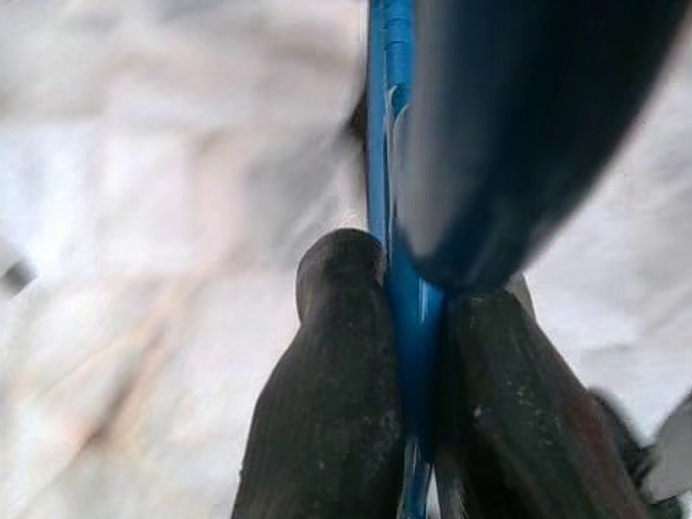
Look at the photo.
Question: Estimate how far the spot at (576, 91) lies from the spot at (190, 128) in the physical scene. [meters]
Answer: That's roughly 0.915 m.

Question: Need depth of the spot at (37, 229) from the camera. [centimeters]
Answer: That's 86.3 cm.

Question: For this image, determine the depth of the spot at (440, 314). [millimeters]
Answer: It's about 77 mm away.

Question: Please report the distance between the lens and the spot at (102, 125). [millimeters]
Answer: Depth: 912 mm.

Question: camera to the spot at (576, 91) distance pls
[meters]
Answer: I'd say 0.061 m.

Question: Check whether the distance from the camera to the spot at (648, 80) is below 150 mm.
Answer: yes

